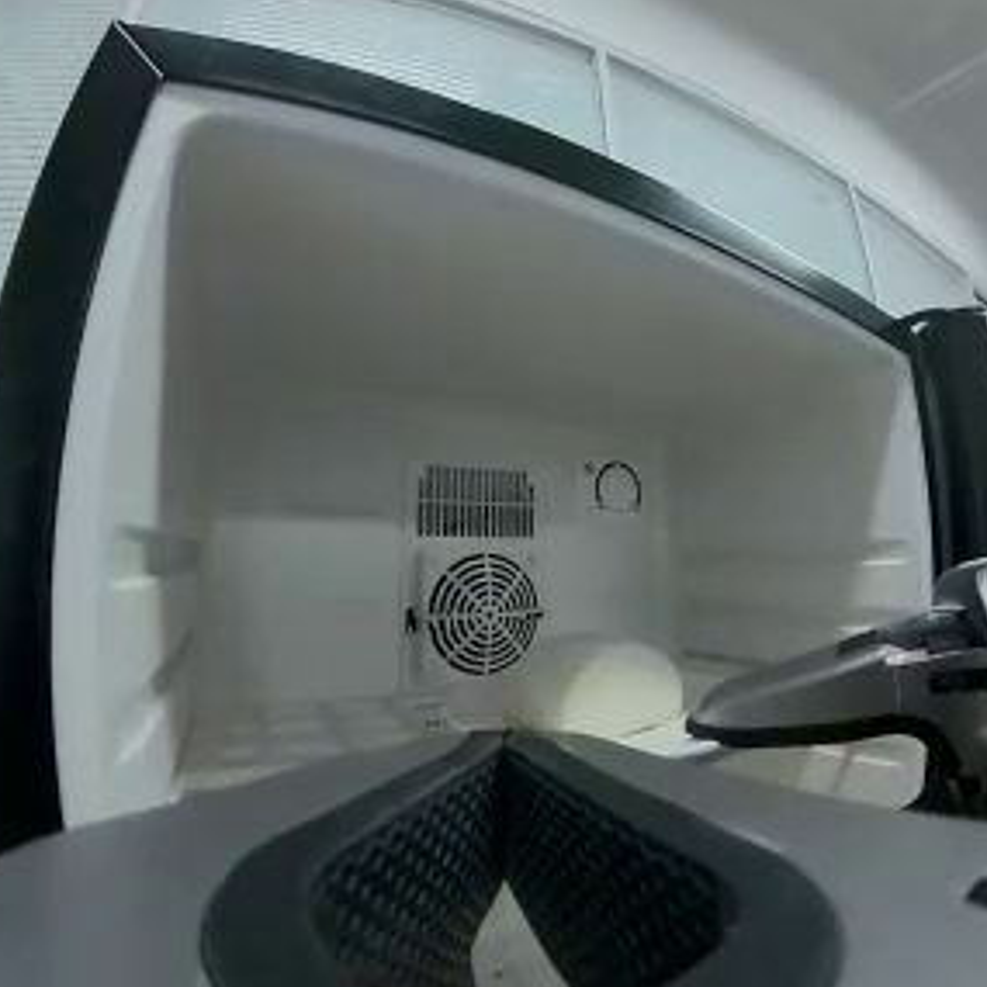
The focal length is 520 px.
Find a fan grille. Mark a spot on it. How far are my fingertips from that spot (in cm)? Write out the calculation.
Where the fingertips would meet: at (539, 722), depth ≈ 11.0 cm
Fan grille: at (479, 618), depth ≈ 32.7 cm
Ahead = object depth - fingertip depth = 32.7 - 11.0 = 21.7 cm
Right of the fingertips ≈ -2.3 cm
Down from the fingertips ≈ 3.4 cm
Total distance = √(ahead² + right² + down²) = √(21.7² + (-2.3)² + 3.4²) = 22.1 cm
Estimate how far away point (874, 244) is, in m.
1.54
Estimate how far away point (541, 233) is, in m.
0.16
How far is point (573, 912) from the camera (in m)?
0.08
